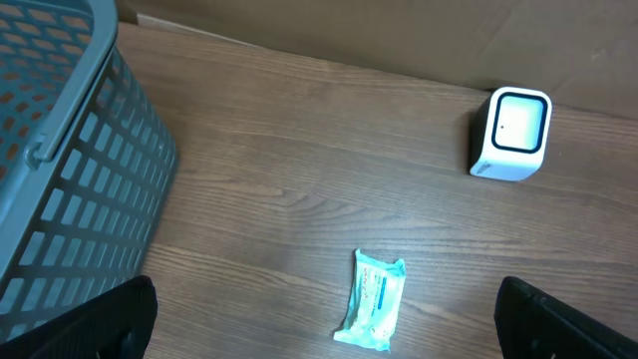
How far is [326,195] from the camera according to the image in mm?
513

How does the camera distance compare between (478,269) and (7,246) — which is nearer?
(7,246)

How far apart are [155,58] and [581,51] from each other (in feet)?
2.266

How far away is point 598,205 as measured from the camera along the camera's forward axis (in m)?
0.511

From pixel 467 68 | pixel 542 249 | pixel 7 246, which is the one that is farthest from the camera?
pixel 467 68

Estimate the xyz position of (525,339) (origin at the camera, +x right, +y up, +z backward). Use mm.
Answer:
(48, -37, -74)

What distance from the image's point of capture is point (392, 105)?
56.2 cm

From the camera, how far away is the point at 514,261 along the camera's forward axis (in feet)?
1.589

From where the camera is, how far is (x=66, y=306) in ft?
1.015

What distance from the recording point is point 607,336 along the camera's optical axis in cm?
6.0

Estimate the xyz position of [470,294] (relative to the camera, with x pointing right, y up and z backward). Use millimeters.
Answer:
(218, -166, -470)

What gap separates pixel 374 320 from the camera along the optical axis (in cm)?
43.3

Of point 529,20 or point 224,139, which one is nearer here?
point 529,20

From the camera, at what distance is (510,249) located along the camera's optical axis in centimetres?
49.0

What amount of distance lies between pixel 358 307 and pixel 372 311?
0.76 inches

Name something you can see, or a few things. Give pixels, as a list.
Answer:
- grey mesh basket (61, 171)

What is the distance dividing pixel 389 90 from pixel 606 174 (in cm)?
38.2

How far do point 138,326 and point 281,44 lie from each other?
1.917 ft
